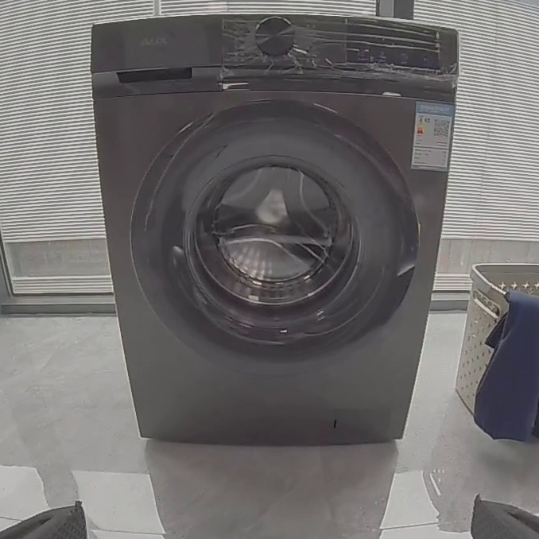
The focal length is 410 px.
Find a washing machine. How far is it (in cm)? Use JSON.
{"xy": [273, 157], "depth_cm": 63.5}
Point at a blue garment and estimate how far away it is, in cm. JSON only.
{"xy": [537, 323], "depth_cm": 73.4}
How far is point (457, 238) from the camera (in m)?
1.520
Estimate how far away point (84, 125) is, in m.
1.293
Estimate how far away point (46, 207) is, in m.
1.407
